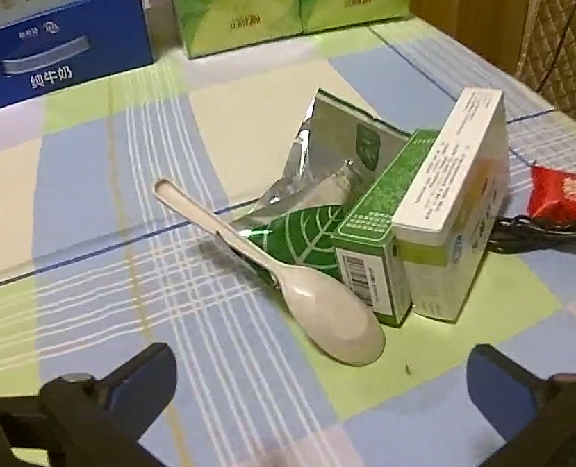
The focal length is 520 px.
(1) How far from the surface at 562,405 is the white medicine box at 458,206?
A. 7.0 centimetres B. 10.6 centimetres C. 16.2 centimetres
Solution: C
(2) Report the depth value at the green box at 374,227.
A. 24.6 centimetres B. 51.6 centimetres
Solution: A
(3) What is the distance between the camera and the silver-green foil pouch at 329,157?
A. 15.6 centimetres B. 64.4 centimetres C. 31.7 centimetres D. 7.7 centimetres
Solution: C
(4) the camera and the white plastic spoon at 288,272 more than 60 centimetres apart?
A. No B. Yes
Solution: A
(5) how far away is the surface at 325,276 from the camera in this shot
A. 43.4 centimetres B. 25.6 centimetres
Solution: B
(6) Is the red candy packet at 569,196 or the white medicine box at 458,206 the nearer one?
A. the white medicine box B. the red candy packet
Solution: A
